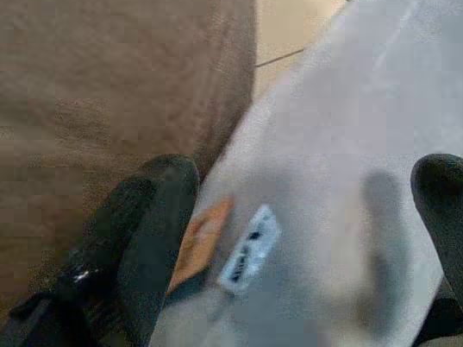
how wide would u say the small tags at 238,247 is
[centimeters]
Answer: Approximately 1.1 cm
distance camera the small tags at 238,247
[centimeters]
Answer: Approximately 11.0 cm
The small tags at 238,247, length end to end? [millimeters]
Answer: Approximately 28 mm
